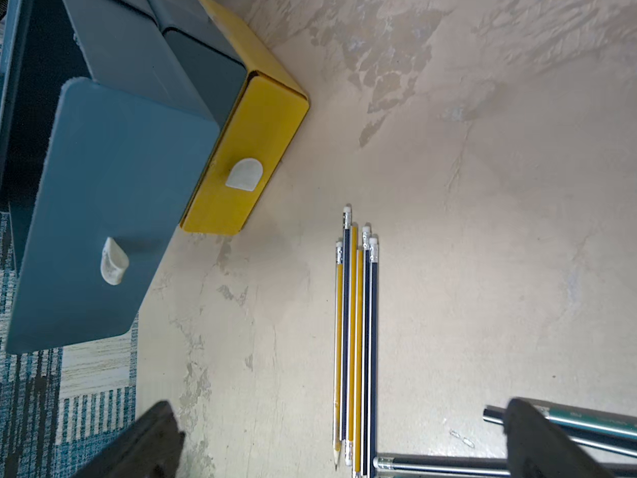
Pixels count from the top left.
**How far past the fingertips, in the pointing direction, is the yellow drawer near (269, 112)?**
About 28.7 cm

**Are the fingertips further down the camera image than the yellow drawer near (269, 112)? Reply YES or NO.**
YES

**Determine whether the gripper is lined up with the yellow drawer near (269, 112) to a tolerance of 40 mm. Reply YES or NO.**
NO

